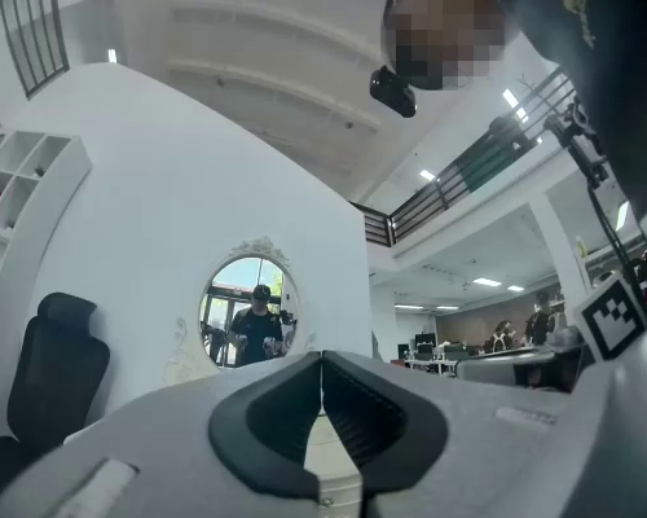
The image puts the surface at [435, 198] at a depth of 3.09 m.
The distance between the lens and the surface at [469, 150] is 2.54 m.
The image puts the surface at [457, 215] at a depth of 2.47 m.
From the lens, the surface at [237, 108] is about 3.85 m away.
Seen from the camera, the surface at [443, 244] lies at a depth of 2.72 m.
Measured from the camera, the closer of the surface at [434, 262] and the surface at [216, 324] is the surface at [216, 324].
